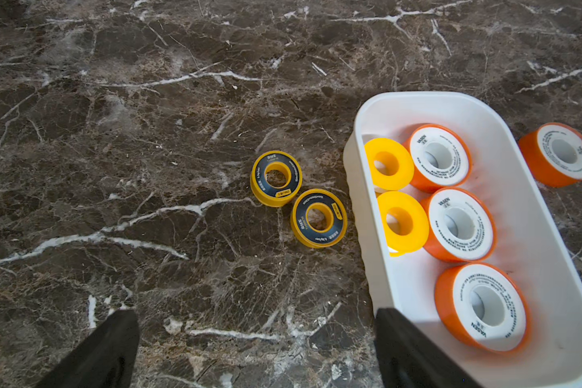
If we want the plain yellow plastic tape spool at [384, 151] and the orange sealing tape spool at [479, 300] less likely to touch, which way should the orange sealing tape spool at [479, 300] be nudged sideways in the picture, right or left?
[A] left [B] right
=> B
Tap the orange sealing tape spool at [479, 300] on its right side, camera view. Does the orange sealing tape spool at [479, 300] end up closer or farther, relative to the plain yellow plastic tape spool at [384, 151]?
[A] closer [B] farther
=> A
Sorting the orange sealing tape spool at [479, 300] and the plain yellow plastic tape spool at [384, 151] by pixel row counted from the top, largest first, which ends up first in the list: the orange sealing tape spool at [479, 300] or the plain yellow plastic tape spool at [384, 151]?
[A] the orange sealing tape spool [B] the plain yellow plastic tape spool
=> A
